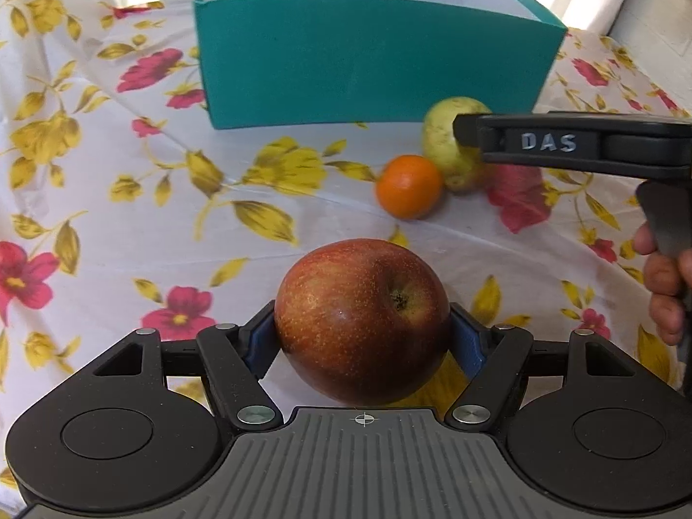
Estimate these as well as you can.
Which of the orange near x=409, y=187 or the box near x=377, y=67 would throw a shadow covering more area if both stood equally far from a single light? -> The box
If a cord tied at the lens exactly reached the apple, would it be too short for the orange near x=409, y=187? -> Yes
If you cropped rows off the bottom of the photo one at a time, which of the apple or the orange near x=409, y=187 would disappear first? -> The apple
